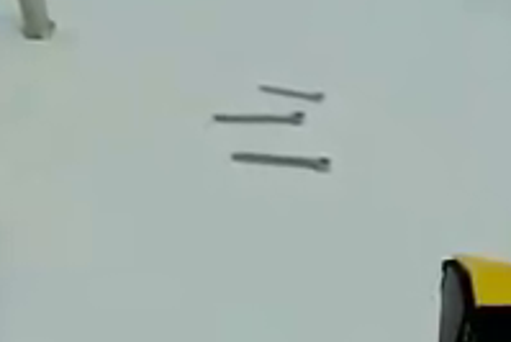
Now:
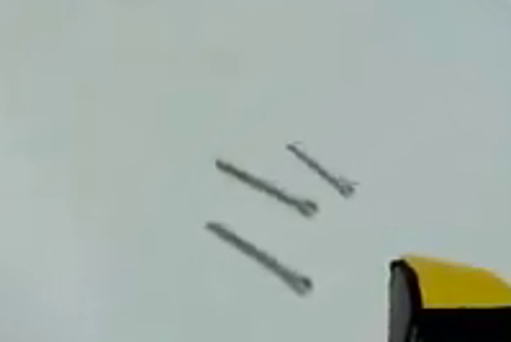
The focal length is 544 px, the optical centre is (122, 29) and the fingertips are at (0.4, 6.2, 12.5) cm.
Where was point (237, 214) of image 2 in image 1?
[248, 142]
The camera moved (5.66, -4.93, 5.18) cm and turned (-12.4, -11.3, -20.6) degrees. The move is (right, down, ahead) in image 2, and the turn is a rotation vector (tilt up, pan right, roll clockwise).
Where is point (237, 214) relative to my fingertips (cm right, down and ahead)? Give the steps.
Same point in image 1: (248, 142)
Lens distortion: large, but it has little effect on this depth
Without the rotation = (248, 142) rotated by (12.4, 11.3, 20.6) degrees = (331, 85)
Shift in y = 85 - 214 = -129 px
Pixels from centre = 85 - 29 = 56 px
Depth = (focal length * move down - pixels from centre * move ahead) / shift = (544 * (-4.93) - 56 * 5.18) / (-129) = (-2681.92 - 290.08) / (-129) = -2972 / (-129) = 23.0 cm
Right of the camera ~ 5.2 cm
Down from the camera ~ 8.3 cm
From the fingertips = (right, down, depth) - fingertips = (5.2, 8.3, 23.0) - (0.4, 6.2, 12.5) = (4.8, 2.1, 10.5) cm
Between the fingers? no
